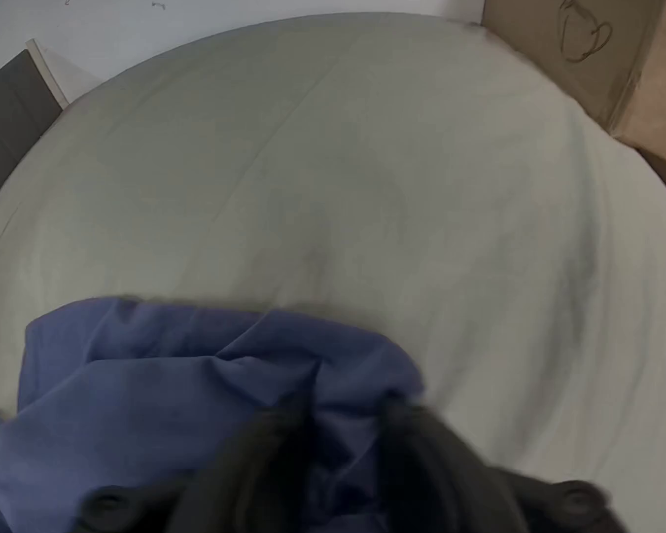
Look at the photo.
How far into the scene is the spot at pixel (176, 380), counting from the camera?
Close to 10.4 centimeters.
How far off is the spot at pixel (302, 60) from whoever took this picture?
It's 29.4 centimeters away.
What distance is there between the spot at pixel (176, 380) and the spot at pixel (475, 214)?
approx 17.4 centimeters
